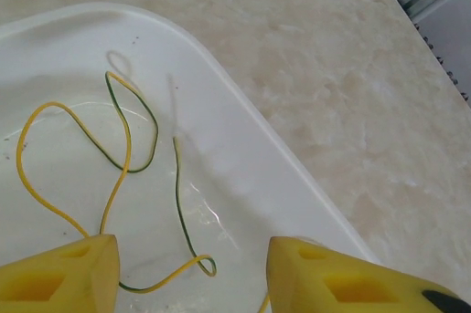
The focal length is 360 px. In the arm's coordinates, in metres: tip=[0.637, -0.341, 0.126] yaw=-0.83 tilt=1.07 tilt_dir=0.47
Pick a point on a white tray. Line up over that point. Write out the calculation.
White tray: pixel (251, 166)
Spot straight below the gripper: (102, 290)
Error right in the image ≈ 0.057 m
Error up in the image ≈ 0.056 m
Image right, in the arm's axes = (cos(yaw), sin(yaw)) = (cos(-0.83), sin(-0.83)) = (0.675, -0.738)
Image up, in the arm's axes = (-sin(yaw), cos(yaw)) = (0.738, 0.675)
Move = error right · image right + error up · image up = 0.057 · (0.675, -0.738) + 0.056 · (0.738, 0.675) = (0.080, -0.004) m
Target = tip + move = (0.637, -0.341) + (0.080, -0.004) = (0.717, -0.345) m
Distance to move = √(0.080² + (-0.004)²) = 0.080 m
Already lined up (within 0.02 m)? 0.080 ≥ 0.02, so no
